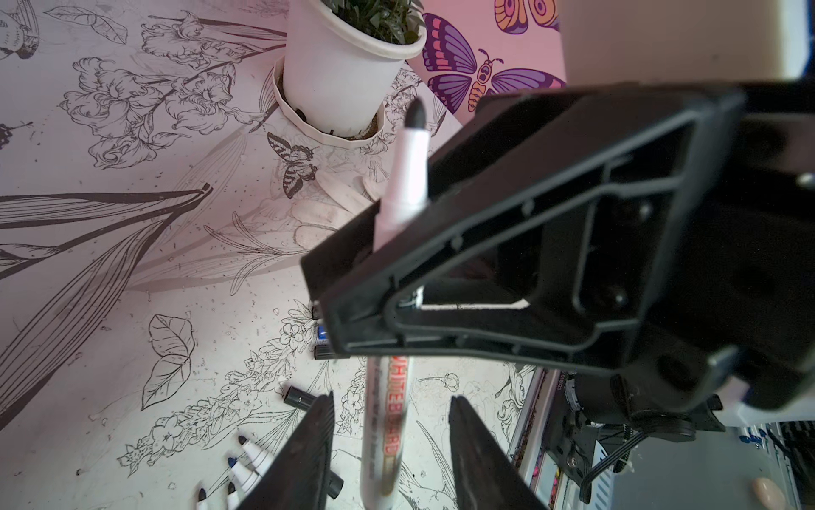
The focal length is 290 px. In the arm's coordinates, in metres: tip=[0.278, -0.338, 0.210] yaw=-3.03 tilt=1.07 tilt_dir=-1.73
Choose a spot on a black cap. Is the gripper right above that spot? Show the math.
Black cap: at (298, 399)
Spot straight below the gripper: (394, 411)
Error right in the image ≈ -0.002 m
Error up in the image ≈ 0.018 m
Image right, in the arm's axes = (cos(yaw), sin(yaw)) = (cos(-3.03), sin(-3.03)) = (-0.994, -0.111)
Image up, in the arm's axes = (-sin(yaw), cos(yaw)) = (0.111, -0.994)
Move = error right × image right + error up × image up = -0.002 × (-0.994, -0.111) + 0.018 × (0.111, -0.994) = (0.004, -0.018) m
New position = tip + move = (0.278, -0.338) + (0.004, -0.018) = (0.282, -0.356) m
Distance to move = √(0.004² + (-0.018)²) = 0.018 m
Lined up (within 0.02 m)? 0.018 < 0.02, so yes
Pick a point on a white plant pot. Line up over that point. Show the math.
White plant pot: at (344, 66)
Spot straight below the gripper: (394, 411)
Error right in the image ≈ -0.020 m
Error up in the image ≈ 0.313 m
Image right, in the arm's axes = (cos(yaw), sin(yaw)) = (cos(-3.03), sin(-3.03)) = (-0.994, -0.111)
Image up, in the arm's axes = (-sin(yaw), cos(yaw)) = (0.111, -0.994)
Move = error right × image right + error up × image up = -0.020 × (-0.994, -0.111) + 0.313 × (0.111, -0.994) = (0.055, -0.309) m
New position = tip + move = (0.278, -0.338) + (0.055, -0.309) = (0.333, -0.647) m
Distance to move = √(0.055² + (-0.309)²) = 0.314 m
Lined up before the move (within 0.02 m)? 0.314 ≥ 0.02, so no
